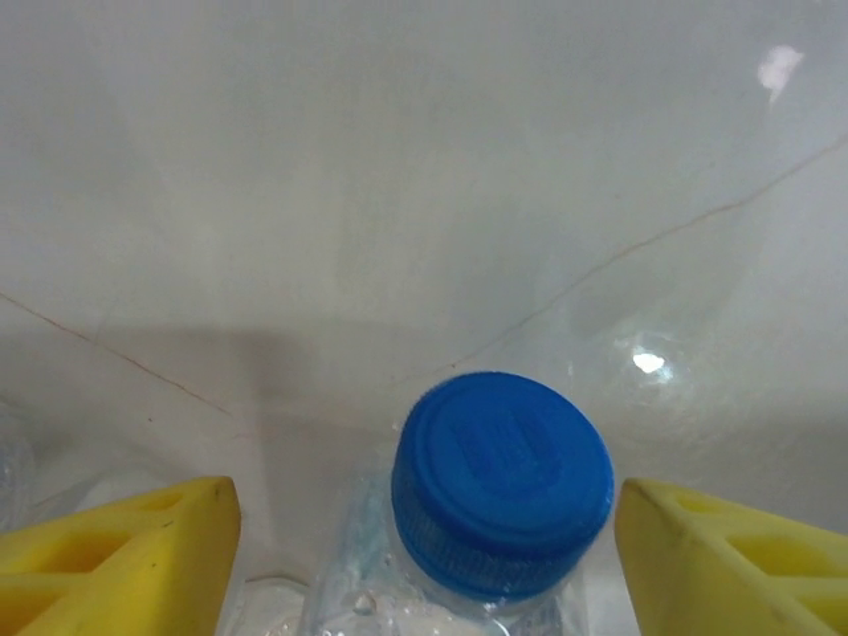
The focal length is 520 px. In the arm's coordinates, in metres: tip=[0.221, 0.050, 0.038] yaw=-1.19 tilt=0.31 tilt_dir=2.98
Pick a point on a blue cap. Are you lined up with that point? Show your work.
Blue cap: pixel (501, 480)
Spot straight below the gripper: (448, 394)
Offset right in the picture ≈ 0.010 m
Offset up in the picture ≈ 0.025 m, ignoring height (the point only appears below the landing spot because of the viewpoint)
Picture right, in the arm's axes = (cos(yaw), sin(yaw)) = (cos(-1.19), sin(-1.19)) = (0.372, -0.928)
Picture up, in the arm's axes = (-sin(yaw), cos(yaw)) = (0.928, 0.372)
Move = offset right × picture right + offset up × picture up = 0.010 × (0.372, -0.928) + 0.025 × (0.928, 0.372) = (0.027, 0.000) m
New position = tip + move = (0.221, 0.050) + (0.027, 0.000) = (0.248, 0.050) m
Distance to move = √(0.027² + 0.000²) = 0.027 m
Lined up (within 0.02 m)? 0.027 ≥ 0.02, so no
